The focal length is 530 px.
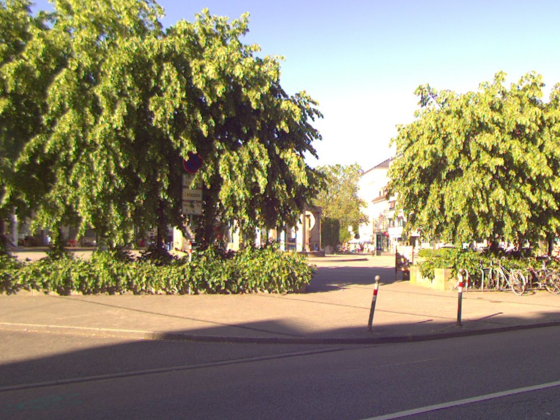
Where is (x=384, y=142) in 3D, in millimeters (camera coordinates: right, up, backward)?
(3800, 2332, -18908)

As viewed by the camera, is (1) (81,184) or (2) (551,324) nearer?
(2) (551,324)

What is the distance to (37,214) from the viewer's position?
1302 centimetres

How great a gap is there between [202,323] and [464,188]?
9315 mm

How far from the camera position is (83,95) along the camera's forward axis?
1325 centimetres

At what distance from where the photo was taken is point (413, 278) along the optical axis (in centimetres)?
1747

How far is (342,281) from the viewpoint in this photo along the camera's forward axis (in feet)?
55.8

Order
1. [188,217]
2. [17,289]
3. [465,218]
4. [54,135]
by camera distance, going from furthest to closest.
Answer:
[465,218] > [188,217] > [17,289] > [54,135]

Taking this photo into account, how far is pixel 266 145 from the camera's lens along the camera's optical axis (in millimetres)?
14859

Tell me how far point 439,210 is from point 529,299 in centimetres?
451

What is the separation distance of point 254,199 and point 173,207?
2.78 m

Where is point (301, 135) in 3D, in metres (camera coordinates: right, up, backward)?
(0.71, 2.19, -16.25)

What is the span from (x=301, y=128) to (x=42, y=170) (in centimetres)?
722

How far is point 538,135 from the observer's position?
1635cm

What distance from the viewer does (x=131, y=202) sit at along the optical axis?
47.9 ft

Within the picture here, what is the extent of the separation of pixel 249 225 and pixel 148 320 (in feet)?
19.7

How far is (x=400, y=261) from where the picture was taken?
18.9 metres

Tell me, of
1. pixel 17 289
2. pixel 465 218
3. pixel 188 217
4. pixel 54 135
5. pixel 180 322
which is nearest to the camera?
pixel 180 322

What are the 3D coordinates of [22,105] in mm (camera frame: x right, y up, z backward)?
(-6116, 2400, -13598)

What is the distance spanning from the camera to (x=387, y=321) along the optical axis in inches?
389

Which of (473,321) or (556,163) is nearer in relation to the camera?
(473,321)

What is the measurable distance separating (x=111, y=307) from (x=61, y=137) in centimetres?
465

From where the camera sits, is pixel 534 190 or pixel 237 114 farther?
pixel 534 190
